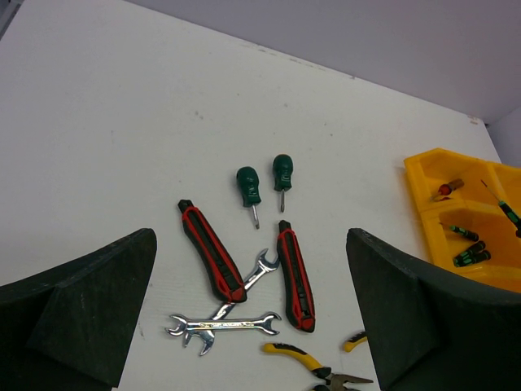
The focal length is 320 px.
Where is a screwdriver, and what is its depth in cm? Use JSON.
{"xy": [247, 175], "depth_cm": 47.3}
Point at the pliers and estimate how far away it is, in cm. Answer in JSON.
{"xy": [285, 349], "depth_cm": 39.6}
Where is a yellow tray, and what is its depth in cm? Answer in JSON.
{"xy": [470, 209], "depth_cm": 55.8}
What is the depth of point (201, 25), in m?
0.637
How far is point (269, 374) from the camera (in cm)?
38.7
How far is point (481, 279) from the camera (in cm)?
50.3
